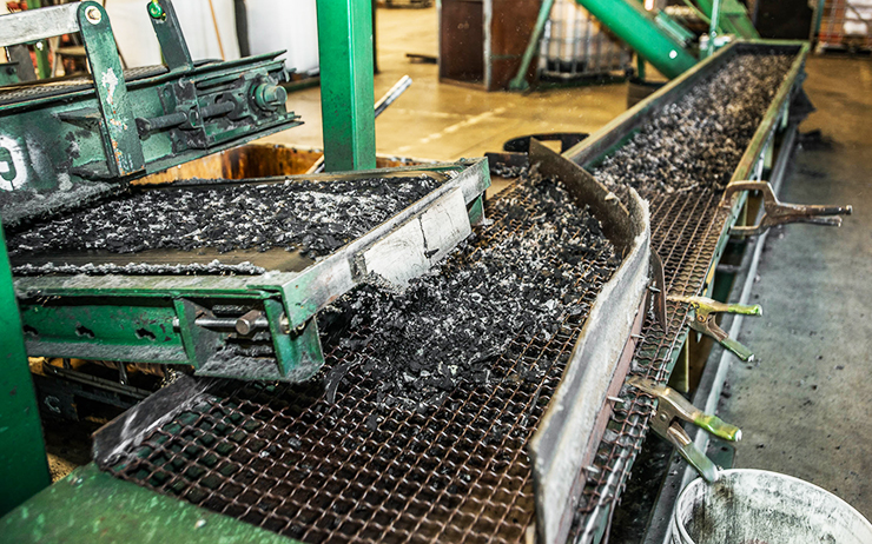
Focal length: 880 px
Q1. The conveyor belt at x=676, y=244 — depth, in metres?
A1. Its depth is about 2.199 m.

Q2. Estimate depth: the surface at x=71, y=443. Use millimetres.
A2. Its depth is about 2478 mm.

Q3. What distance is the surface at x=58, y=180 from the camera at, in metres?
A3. Estimated at 1.757 m.

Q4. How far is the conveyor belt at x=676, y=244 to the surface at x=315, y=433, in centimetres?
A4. I'd say 111.0 cm.

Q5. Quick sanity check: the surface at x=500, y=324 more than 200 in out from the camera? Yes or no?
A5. No.

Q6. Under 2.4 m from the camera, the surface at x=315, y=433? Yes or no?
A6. Yes.

